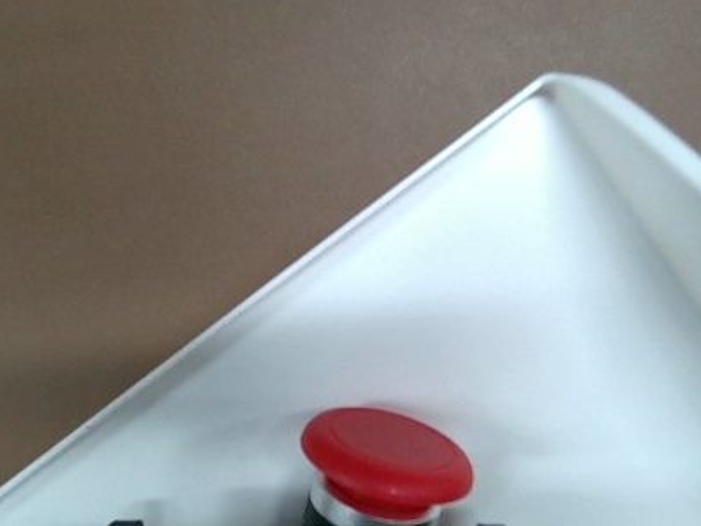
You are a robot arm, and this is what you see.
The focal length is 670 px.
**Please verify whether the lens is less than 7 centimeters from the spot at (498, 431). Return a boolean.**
false

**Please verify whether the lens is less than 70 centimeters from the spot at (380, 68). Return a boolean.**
true

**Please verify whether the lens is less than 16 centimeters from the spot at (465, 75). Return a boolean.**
false

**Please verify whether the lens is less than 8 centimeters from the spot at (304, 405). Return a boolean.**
false

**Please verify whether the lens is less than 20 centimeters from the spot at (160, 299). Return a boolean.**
false

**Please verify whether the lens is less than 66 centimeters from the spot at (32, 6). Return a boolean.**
true

